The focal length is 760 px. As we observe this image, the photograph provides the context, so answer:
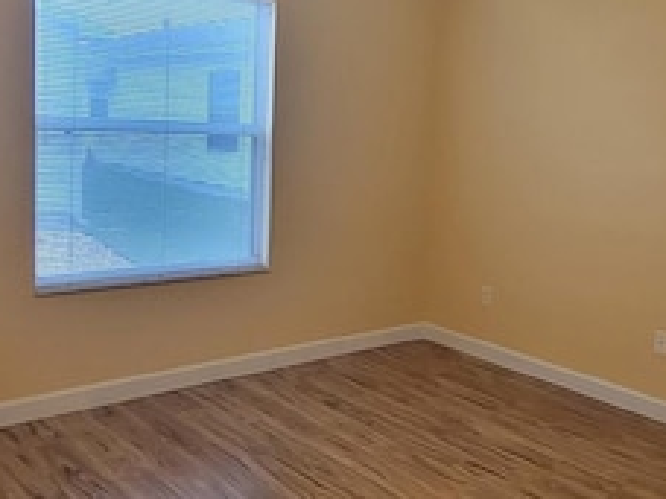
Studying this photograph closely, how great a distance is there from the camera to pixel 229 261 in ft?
12.9

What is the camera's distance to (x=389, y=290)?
445 cm

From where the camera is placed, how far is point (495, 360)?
4173 millimetres

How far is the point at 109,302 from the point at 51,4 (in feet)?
4.19

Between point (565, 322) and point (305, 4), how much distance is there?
209 cm

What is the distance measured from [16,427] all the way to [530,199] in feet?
8.30

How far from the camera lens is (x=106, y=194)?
3525 mm

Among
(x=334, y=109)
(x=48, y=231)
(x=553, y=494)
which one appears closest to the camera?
(x=553, y=494)

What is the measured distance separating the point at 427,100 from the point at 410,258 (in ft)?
3.07

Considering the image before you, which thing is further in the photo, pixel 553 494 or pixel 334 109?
pixel 334 109

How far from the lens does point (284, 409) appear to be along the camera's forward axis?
3520 millimetres

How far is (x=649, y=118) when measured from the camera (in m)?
3.25

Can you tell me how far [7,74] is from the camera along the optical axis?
3.14m

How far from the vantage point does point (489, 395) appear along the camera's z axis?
12.1 ft

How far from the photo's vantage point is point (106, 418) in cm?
345

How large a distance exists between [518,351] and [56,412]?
2.21 metres

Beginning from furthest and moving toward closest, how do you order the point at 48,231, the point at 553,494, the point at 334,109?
the point at 334,109 → the point at 48,231 → the point at 553,494

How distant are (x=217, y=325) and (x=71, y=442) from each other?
0.88 m

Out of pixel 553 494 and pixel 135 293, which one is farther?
pixel 135 293

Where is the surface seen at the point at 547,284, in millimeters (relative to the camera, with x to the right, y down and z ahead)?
(1134, 182, 3851)

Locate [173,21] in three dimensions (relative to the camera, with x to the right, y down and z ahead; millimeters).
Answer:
(-690, -1036, 3509)

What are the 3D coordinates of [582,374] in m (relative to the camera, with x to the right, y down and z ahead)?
(1.27, 0.63, 3.71)
